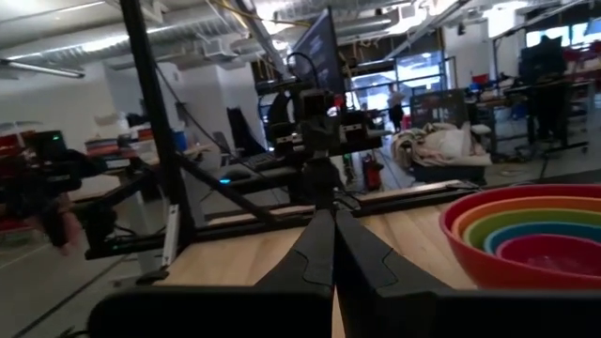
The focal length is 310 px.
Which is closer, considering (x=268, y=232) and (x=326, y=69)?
(x=268, y=232)

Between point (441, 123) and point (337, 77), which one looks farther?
point (441, 123)

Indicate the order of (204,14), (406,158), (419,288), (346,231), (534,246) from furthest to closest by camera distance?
1. (204,14)
2. (406,158)
3. (534,246)
4. (346,231)
5. (419,288)

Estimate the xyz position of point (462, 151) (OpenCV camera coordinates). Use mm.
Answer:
(1168, -136, 2210)

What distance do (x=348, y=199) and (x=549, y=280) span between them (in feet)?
1.75

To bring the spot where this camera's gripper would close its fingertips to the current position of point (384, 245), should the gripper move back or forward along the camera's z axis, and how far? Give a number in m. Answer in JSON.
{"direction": "back", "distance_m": 0.034}

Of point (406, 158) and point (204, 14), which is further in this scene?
point (204, 14)

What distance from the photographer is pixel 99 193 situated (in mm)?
812

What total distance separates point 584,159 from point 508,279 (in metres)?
4.43

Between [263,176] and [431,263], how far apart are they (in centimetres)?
78.9

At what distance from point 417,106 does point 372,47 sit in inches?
126.39

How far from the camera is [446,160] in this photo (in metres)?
2.23

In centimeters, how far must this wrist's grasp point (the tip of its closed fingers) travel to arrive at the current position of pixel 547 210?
43.1

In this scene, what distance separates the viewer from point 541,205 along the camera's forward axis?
1.353ft

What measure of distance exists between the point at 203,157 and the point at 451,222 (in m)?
3.06

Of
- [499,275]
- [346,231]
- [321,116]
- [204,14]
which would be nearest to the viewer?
[346,231]

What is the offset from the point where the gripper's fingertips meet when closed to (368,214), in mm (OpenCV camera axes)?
(153, 90, 640)

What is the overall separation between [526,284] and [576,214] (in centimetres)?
19.1

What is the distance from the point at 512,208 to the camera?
0.42 meters

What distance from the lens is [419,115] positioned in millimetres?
2701

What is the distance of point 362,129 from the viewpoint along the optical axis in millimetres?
619

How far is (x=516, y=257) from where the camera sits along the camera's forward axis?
367 millimetres

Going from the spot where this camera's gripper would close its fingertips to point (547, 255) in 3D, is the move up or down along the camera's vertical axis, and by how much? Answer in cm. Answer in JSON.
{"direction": "down", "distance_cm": 8.7}

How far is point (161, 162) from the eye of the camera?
0.73 m

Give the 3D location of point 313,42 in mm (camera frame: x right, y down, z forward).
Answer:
(49, -563, 1343)

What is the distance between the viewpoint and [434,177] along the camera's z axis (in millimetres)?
2260

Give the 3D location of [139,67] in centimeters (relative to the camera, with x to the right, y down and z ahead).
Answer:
(-37.3, -23.7, 69.6)
